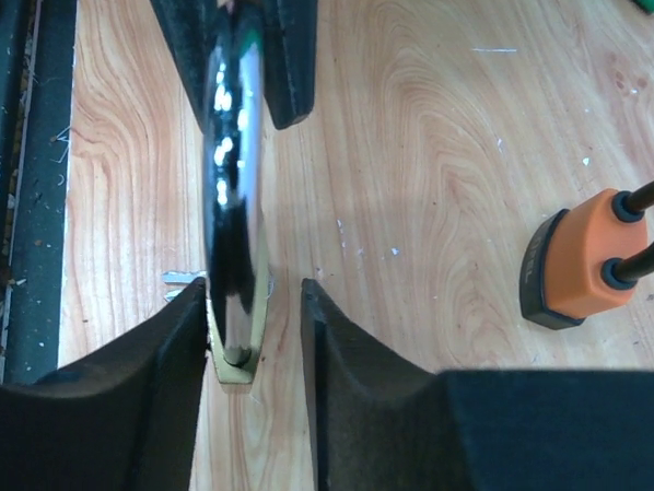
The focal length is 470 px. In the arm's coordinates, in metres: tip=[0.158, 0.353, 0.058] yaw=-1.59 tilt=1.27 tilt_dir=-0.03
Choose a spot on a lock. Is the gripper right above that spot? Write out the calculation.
Lock: pixel (591, 256)
Where the gripper would land: (256, 291)
Gap right in the image ≈ 0.112 m
Gap up in the image ≈ 0.013 m
Image right, in the arm's axes = (cos(yaw), sin(yaw)) = (cos(-1.59), sin(-1.59)) = (-0.019, -1.000)
Image up, in the arm's axes = (-sin(yaw), cos(yaw)) = (1.000, -0.019)
Move = gap right × image right + gap up × image up = 0.112 × (-0.019, -1.000) + 0.013 × (1.000, -0.019) = (0.011, -0.112) m
Goal = tip + move = (0.158, 0.353) + (0.011, -0.112) = (0.169, 0.241) m
Length of the move = √(0.011² + (-0.112)²) = 0.113 m
Lined up (within 0.02 m)? 0.113 ≥ 0.02, so no
